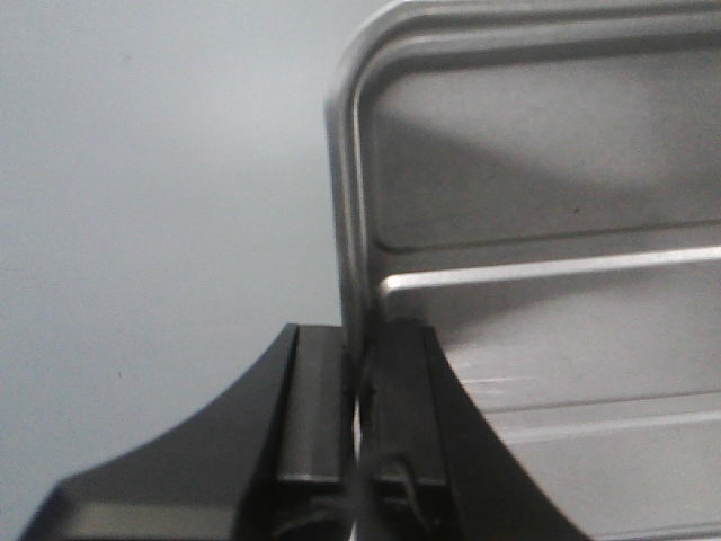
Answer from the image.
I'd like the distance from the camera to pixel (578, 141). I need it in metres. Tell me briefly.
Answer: From the lens, pixel (578, 141) is about 0.121 m away.
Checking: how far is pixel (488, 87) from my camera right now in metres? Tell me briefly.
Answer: The range from the camera to pixel (488, 87) is 0.116 m.
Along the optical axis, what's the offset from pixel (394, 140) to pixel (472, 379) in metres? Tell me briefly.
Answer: Pixel (472, 379) is more remote from the camera than pixel (394, 140) by 0.023 m.
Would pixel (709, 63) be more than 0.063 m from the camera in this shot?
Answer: yes
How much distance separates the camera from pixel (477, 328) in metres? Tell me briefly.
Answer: Measured from the camera, pixel (477, 328) is 0.129 m away.
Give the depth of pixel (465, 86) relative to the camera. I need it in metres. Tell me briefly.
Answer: Pixel (465, 86) is at a depth of 0.115 m.
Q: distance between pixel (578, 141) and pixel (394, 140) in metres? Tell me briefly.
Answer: Measured in 3D, the distance from pixel (578, 141) to pixel (394, 140) is 0.040 m.
